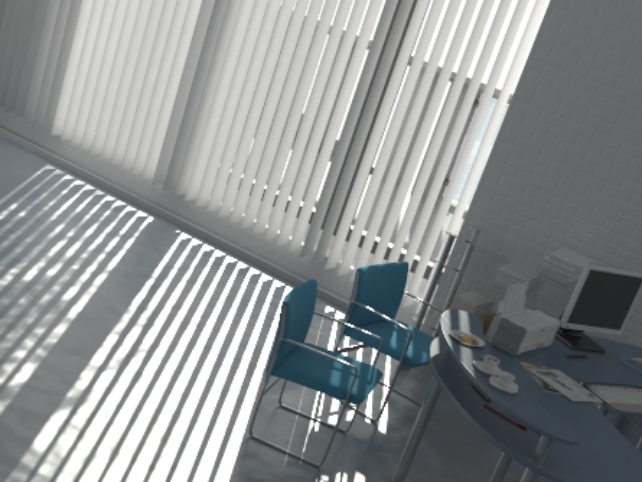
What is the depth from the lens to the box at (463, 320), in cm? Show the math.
Edge pixels: (438, 321), (489, 323)
Actual span parallel to the image plane ≈ 30.1 cm
Apparent span = √((489 − 438)² + (323 − 321)²) = 51 px
Focal length ≈ 1280 px
Distance from the camera = focal length × actual span / apparent span = 1280 × 30.1 / 51 = 755.5 cm
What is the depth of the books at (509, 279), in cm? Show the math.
Edge pixels: (493, 282), (543, 285)
Actual span parallel to the image plane ≈ 28.8 cm
Apparent span = √((543 − 493)² + (285 − 282)²) = 50 px
Distance from the camera = focal length × actual span / apparent span = 1280 × 28.8 / 50 = 737.3 cm
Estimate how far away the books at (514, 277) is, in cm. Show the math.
Edge pixels: (496, 274), (543, 282)
Actual span parallel to the image plane ≈ 27.3 cm
Apparent span = √((543 − 496)² + (282 − 274)²) = 48 px
Distance from the camera = focal length × actual span / apparent span = 1280 × 27.3 / 48 = 728.0 cm
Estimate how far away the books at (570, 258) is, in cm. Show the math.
Edge pixels: (545, 254), (591, 261)
Actual span parallel to the image plane ≈ 25.9 cm
Apparent span = √((591 − 545)² + (261 − 254)²) = 47 px
Distance from the camera = focal length × actual span / apparent span = 1280 × 25.9 / 47 = 705.4 cm
